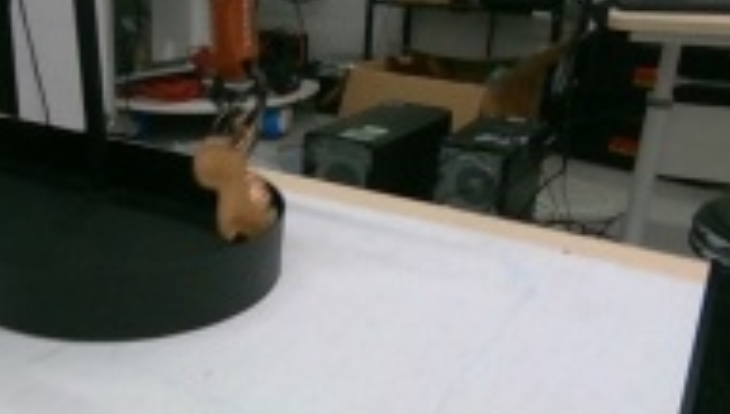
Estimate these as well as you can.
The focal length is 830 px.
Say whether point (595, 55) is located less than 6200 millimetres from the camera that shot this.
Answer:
Yes.
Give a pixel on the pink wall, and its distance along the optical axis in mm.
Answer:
I can't find the pink wall in this picture.
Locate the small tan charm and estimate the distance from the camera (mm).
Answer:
(237, 188), 359 millimetres
